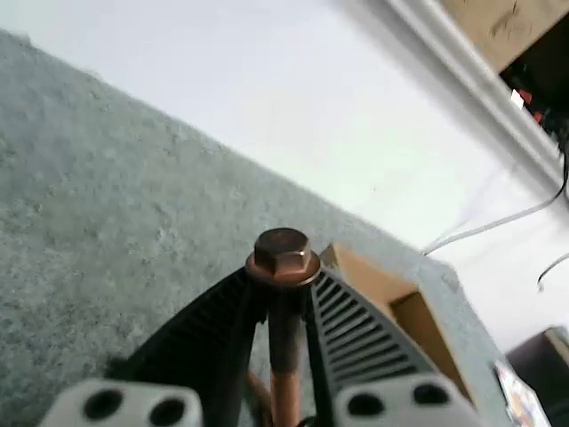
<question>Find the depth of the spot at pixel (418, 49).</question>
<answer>49.0 cm.</answer>
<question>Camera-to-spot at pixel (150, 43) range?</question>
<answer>40.5 cm.</answer>
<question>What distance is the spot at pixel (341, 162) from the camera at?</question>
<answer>58.0 cm.</answer>
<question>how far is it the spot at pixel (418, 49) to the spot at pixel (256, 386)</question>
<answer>42.7 cm.</answer>
